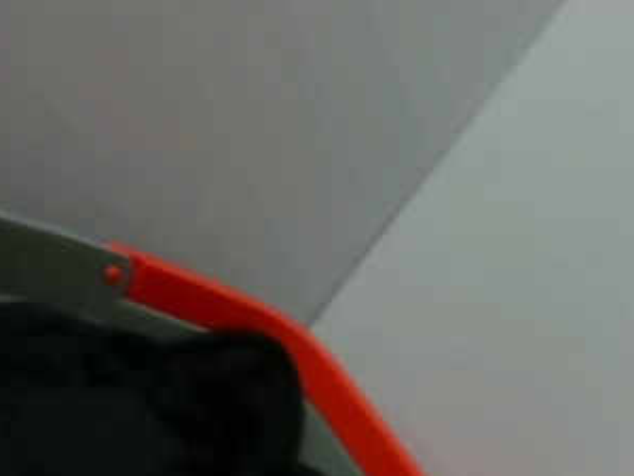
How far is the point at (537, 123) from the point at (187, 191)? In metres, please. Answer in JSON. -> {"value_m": 0.211}
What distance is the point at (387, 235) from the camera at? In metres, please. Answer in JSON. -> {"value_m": 0.821}
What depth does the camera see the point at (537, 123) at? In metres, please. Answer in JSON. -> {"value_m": 0.749}
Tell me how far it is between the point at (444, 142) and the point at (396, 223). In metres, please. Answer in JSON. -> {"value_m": 0.061}
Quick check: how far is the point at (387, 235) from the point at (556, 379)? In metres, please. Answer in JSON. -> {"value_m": 0.194}
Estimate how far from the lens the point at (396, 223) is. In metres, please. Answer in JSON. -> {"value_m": 0.818}
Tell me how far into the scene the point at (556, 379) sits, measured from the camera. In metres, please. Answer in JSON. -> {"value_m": 0.661}
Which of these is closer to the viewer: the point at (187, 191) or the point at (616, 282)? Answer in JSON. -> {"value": "point at (616, 282)"}
